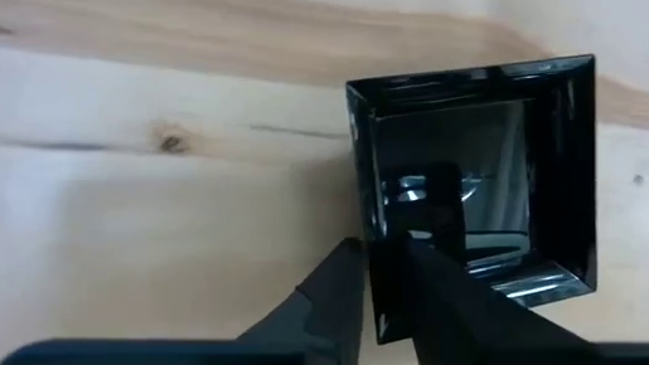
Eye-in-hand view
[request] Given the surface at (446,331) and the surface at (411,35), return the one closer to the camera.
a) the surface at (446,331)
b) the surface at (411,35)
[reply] a) the surface at (446,331)
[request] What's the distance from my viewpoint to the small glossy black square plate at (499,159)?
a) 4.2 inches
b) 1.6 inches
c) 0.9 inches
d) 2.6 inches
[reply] a) 4.2 inches
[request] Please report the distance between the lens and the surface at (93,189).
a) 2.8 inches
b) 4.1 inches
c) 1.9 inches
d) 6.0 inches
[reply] b) 4.1 inches
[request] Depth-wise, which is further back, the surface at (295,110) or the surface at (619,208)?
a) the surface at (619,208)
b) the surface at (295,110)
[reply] a) the surface at (619,208)
